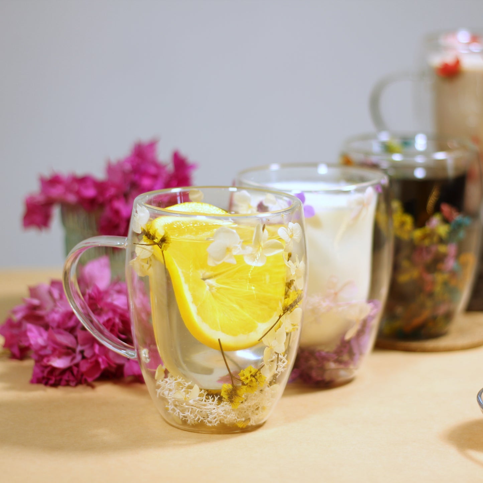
**Question:** If I'm looking through this camera, how far away is the glass of milk? Tell me briefly.
**Answer:** The glass of milk sits about 54.2 cm away.

**Question:** Need depth of the glass rim near x=218, y=215 from the camera. Tell me briefly.
**Answer:** I'd estimate 46.9 cm.

**Question:** quick q: the lemon slice near x=220, y=285 under 30 cm from the cam?
**Answer:** no

**Question:** Is the pink flower cluster near x=108, y=189 out past 40 cm from the camera?
**Answer:** yes

**Question:** Give me the range from the camera to the white milky drink near x=335, y=258. Tell me briefly.
**Answer:** It's 54.2 cm away.

**Question:** Depth reading at the clear glass mug near x=208, y=300? Tell me briefly.
**Answer:** It's about 47.3 cm away.

**Question:** depth from camera for the point at x=319, y=401
Tell me briefly.
**Answer:** The point at x=319, y=401 sits about 54.6 cm away.

